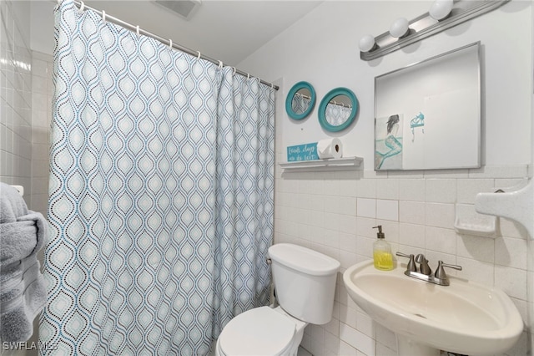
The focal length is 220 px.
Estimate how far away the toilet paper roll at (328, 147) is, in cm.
133.3
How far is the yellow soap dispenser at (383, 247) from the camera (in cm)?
111.1
